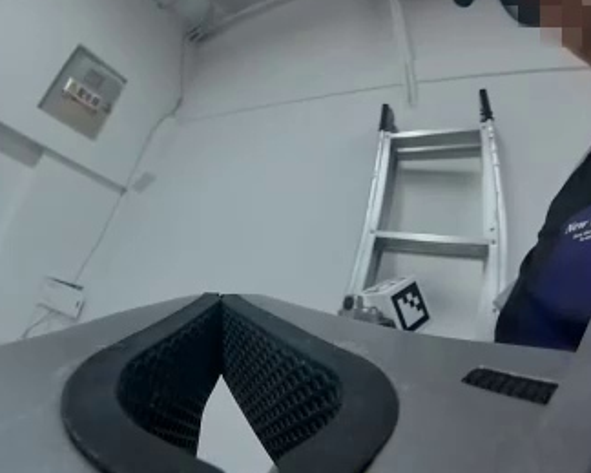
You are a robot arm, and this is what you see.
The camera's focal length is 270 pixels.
depth at the ladder near <427, 207>:
1.06 meters
the surface at <134, 68> depth value:
1.64 meters
the surface at <362, 33> camera distance:
1.37 meters
